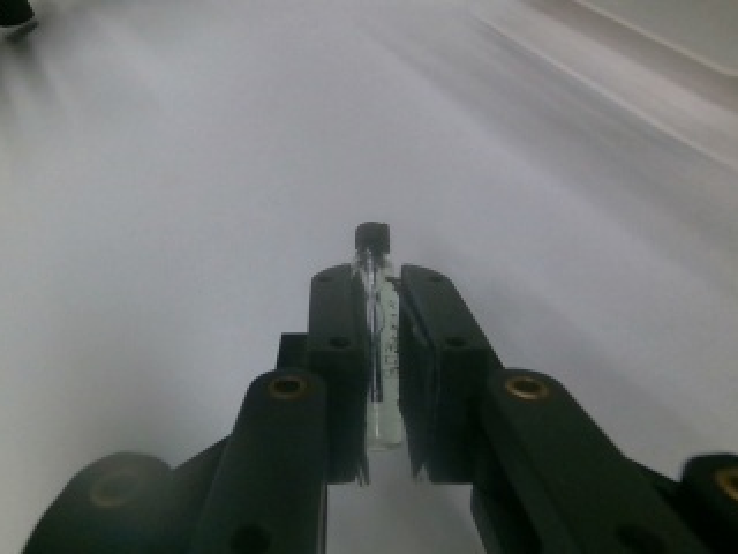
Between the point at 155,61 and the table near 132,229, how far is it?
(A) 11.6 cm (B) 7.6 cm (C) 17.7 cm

A

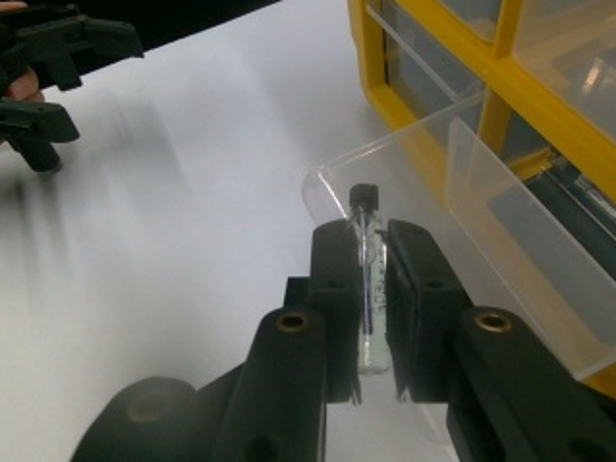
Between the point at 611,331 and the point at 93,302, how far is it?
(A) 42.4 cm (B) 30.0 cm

B

